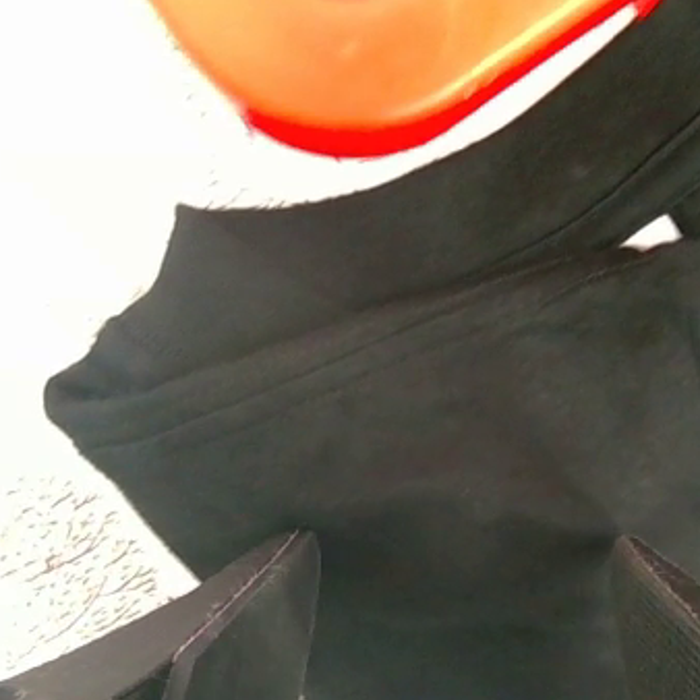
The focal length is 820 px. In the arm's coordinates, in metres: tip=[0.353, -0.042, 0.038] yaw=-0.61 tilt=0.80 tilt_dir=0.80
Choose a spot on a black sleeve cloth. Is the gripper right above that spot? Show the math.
Black sleeve cloth: at (502, 429)
Where the gripper would land: (450, 544)
Error right in the picture ~ 0.010 m
Error up in the picture ~ 0.022 m
Picture right, in the arm's axes = (cos(yaw), sin(yaw)) = (cos(-0.61), sin(-0.61)) = (0.820, -0.573)
Picture up, in the arm's axes = (-sin(yaw), cos(yaw)) = (0.573, 0.820)
Move = error right * picture right + error up * picture up = 0.010 * (0.820, -0.573) + 0.022 * (0.573, 0.820) = (0.021, 0.012) m
Target = tip + move = (0.353, -0.042) + (0.021, 0.012) = (0.374, -0.030) m
Distance to move = sqrt(0.021**2 + 0.012**2) = 0.024 m
Lined up (within 0.02 m)? 0.024 >= 0.02, so no
